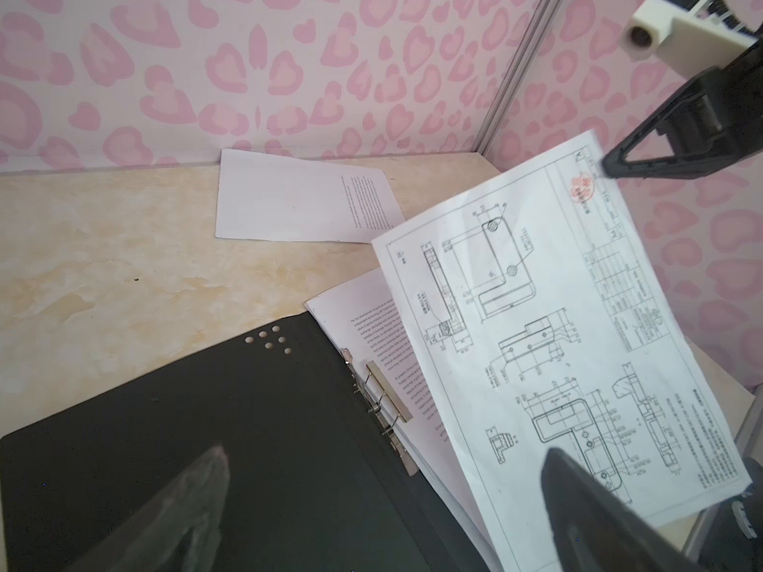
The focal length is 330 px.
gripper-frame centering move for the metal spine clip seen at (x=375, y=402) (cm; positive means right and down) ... (-0.4, 17.2)
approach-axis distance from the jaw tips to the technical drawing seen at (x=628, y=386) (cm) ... 13.3
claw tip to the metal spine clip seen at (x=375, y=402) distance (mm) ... 256
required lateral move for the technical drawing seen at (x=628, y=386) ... right
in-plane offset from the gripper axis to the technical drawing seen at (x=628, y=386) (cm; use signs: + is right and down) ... (19.9, 10.0)
